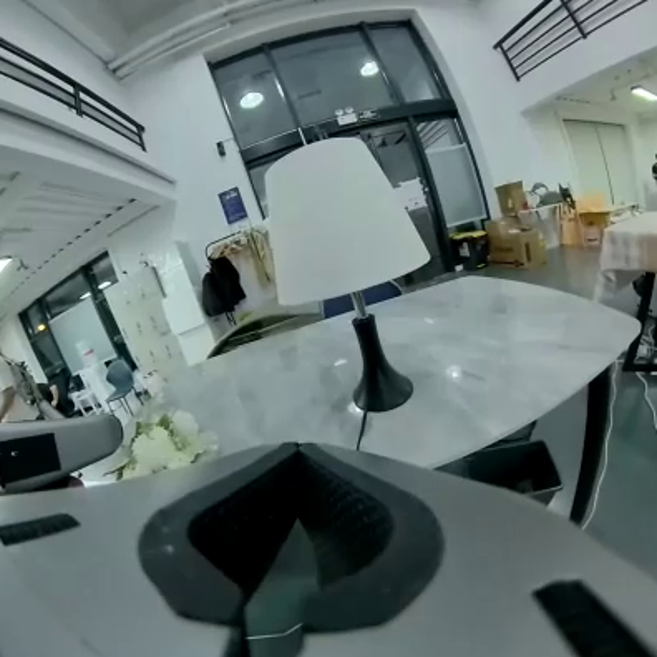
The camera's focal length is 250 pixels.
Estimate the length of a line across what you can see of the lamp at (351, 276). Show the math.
Actual span ≈ 15.8 cm
Edge pixels: (297, 305), (420, 240)
Span in pixels = √((420 - 297)² + (305 - 240)²) = 139 px
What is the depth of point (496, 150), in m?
2.710
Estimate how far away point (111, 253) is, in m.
3.214
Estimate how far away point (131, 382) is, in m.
3.402
